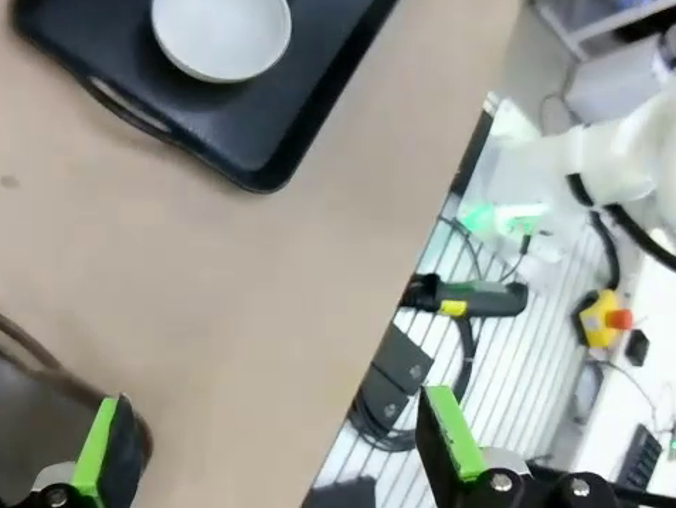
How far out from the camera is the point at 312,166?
18.52 inches

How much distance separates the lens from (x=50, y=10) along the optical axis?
0.357m

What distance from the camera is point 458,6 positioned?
1.912 feet

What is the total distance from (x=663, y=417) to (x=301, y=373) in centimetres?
89.5

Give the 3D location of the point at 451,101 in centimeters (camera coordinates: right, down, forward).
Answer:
(13.0, -17.3, 56.1)

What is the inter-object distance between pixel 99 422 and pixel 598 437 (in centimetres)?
91.0

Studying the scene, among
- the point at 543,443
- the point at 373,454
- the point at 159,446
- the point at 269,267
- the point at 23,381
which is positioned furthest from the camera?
the point at 543,443

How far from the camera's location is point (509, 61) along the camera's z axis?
6.371ft

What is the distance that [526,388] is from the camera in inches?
31.36

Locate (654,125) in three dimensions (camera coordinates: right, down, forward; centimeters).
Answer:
(39.1, -15.8, 54.0)

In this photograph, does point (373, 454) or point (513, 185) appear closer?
point (373, 454)

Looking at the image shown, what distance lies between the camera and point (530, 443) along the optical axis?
0.798 meters

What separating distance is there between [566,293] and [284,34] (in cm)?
68.7

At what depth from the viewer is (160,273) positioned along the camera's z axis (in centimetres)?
39.9

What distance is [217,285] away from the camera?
42.1 cm

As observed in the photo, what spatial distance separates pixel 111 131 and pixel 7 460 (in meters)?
0.280

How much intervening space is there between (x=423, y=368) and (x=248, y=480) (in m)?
0.327

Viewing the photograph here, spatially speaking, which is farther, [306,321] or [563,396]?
[563,396]

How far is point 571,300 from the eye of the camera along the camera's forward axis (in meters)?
0.862

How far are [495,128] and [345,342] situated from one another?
481 mm

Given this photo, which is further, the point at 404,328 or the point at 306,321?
the point at 404,328

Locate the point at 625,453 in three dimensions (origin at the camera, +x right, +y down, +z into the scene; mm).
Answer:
(560, 381, 837)

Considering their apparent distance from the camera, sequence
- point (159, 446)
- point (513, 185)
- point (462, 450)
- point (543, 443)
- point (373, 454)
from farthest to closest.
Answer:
point (543, 443)
point (513, 185)
point (373, 454)
point (159, 446)
point (462, 450)
